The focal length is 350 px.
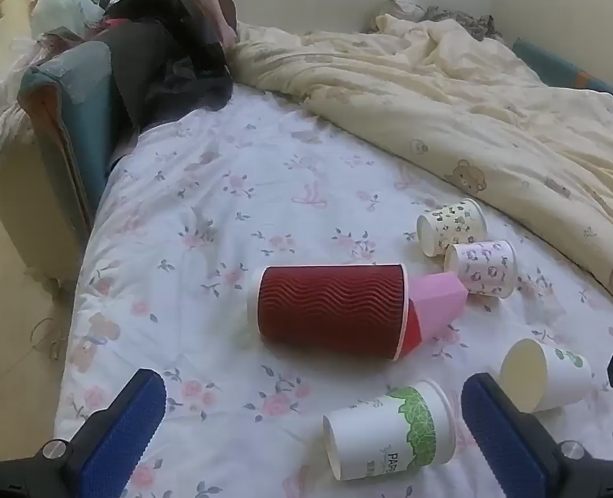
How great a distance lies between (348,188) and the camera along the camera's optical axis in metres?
0.514

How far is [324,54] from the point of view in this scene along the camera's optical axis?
2.457 ft

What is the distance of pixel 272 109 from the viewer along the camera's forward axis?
2.367 feet

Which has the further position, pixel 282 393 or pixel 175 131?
pixel 175 131

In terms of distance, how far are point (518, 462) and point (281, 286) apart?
0.238m

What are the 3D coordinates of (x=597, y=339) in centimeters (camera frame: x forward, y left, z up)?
(31.6, -35.9, -10.4)

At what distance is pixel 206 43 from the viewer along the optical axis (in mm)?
927

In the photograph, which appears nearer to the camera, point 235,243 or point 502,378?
point 502,378

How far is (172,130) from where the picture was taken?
58.3 centimetres

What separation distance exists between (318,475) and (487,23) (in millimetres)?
1819

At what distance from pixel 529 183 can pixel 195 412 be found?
1.710ft

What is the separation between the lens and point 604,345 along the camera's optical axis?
0.308 meters

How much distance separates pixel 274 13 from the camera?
127.9 centimetres

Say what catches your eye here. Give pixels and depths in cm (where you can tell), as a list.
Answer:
- red ribbed cup (334, 310): 27.4 cm
- pink cup (437, 302): 29.6 cm
- floral bed sheet (225, 181): 49.1 cm
- cream bear-print duvet (511, 124)
- green band (419, 427)

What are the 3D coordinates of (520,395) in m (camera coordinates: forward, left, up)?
(0.258, -0.195, -0.130)

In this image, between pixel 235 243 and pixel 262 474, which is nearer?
pixel 262 474

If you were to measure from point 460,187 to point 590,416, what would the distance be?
38.8cm

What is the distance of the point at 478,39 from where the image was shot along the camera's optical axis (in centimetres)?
121.7
